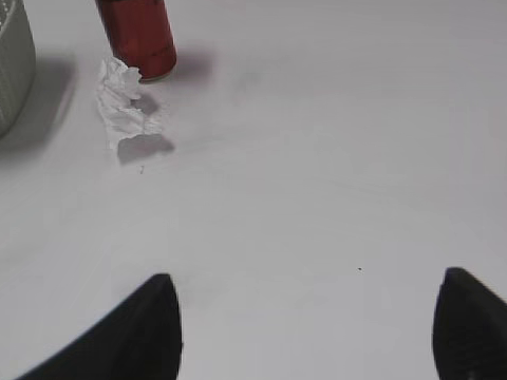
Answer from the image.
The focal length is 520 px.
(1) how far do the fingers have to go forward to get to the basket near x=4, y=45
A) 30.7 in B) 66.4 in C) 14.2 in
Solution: C) 14.2 in
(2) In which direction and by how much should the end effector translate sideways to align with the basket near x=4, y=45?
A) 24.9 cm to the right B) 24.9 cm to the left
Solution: B) 24.9 cm to the left
